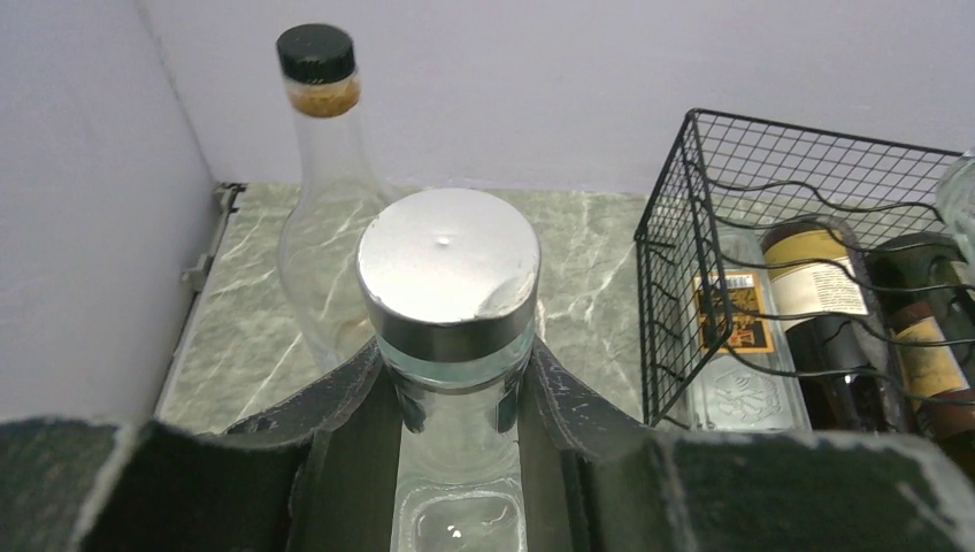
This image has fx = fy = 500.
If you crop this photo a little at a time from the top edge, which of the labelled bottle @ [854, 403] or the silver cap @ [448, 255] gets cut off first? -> the silver cap
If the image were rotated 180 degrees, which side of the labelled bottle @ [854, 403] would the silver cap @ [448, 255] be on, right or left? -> right
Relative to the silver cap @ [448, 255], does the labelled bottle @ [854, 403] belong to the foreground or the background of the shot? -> the background
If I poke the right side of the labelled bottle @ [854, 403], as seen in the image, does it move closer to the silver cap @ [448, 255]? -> yes
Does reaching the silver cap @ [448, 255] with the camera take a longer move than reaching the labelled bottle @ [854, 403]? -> no
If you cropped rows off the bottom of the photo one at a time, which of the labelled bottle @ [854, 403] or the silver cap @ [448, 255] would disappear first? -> the labelled bottle
